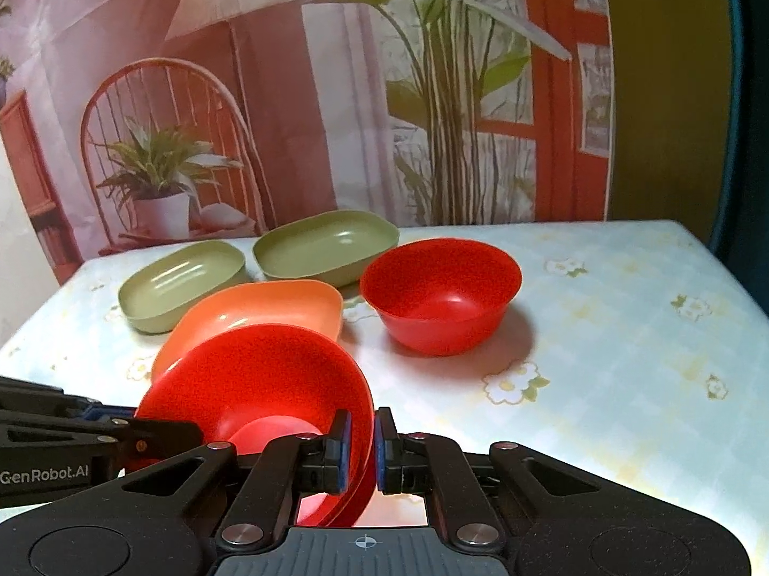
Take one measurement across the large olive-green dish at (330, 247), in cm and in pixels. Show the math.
Actual size ≈ 14.7 cm
Edges: (262, 271), (397, 229)
Size in pixels = √((397 - 262)² + (271 - 229)²) = 141 px
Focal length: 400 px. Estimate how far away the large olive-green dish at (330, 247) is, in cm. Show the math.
Distance = focal length × actual size / size in pixels = 400 × 14.7 / 141 = 41.7 cm
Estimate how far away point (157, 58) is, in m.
0.46
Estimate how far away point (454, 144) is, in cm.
46.9
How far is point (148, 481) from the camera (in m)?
0.07
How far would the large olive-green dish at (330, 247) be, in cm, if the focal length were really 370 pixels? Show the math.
Distance = focal length × actual size / size in pixels = 370 × 14.7 / 141 = 38.6 cm
